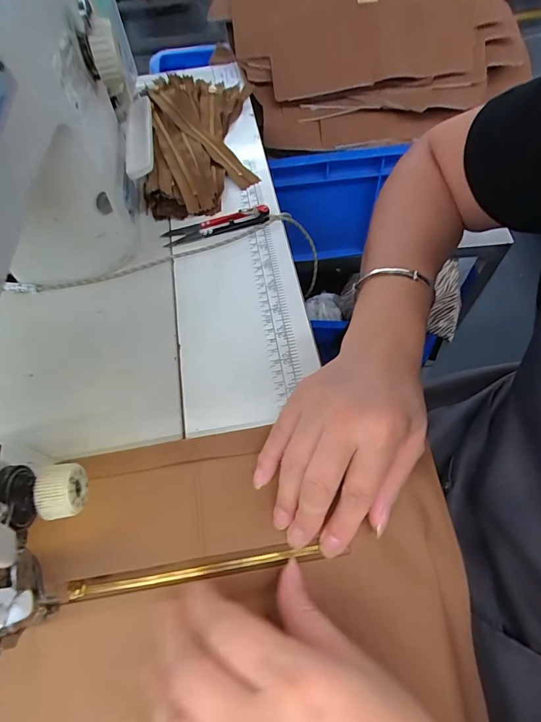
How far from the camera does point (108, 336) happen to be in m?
0.34

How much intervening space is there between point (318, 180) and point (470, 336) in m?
0.53

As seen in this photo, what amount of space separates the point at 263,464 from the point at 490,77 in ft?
2.04

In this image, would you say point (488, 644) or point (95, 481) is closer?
point (95, 481)

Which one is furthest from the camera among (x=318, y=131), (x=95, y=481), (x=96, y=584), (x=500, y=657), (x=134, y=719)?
(x=318, y=131)

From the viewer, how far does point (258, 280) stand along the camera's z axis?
0.36 m

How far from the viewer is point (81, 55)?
0.30m

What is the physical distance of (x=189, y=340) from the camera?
333 millimetres

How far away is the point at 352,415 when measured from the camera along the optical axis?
0.755 feet

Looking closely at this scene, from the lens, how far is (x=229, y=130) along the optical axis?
46.2 cm

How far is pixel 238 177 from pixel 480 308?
658 mm

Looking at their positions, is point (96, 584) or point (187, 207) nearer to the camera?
point (96, 584)

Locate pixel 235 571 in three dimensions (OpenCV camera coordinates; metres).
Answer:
(-0.021, 0.130, 0.246)

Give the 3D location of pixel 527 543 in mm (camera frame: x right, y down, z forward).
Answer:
(196, 139, 304)

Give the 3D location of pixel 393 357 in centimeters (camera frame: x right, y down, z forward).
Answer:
(8.3, -0.2, 26.7)

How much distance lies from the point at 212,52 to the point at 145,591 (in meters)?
0.81

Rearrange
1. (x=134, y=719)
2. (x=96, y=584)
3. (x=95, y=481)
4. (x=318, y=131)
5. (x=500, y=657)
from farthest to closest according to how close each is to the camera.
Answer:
(x=318, y=131) > (x=500, y=657) > (x=95, y=481) > (x=96, y=584) > (x=134, y=719)

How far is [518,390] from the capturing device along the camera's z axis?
31.7 centimetres

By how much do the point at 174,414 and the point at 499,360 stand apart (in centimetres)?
83.7

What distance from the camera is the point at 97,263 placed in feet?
1.17

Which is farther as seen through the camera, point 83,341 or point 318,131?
point 318,131

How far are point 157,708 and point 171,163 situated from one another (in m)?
0.43

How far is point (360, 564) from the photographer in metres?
0.25
